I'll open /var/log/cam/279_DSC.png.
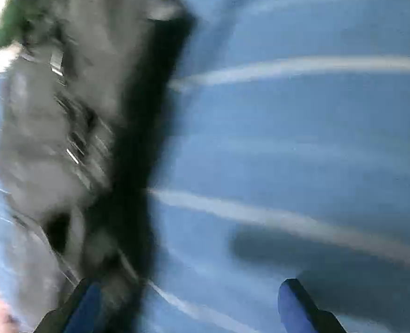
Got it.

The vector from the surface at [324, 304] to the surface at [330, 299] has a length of 4 millimeters.
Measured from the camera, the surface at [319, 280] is 101 millimeters away.
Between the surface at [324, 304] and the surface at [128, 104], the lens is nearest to the surface at [324, 304].
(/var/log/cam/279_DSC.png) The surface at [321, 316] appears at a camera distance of 76 millimeters.
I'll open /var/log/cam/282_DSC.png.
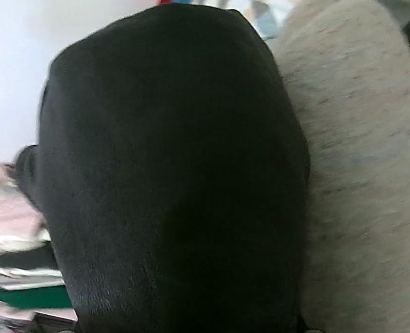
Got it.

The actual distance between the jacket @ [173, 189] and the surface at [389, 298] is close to 101 millimeters.
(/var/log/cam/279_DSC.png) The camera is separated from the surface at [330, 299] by 97 millimeters.
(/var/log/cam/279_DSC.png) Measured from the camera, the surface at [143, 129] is 174 millimeters away.
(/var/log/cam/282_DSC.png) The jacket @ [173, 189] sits 79 millimeters from the camera.
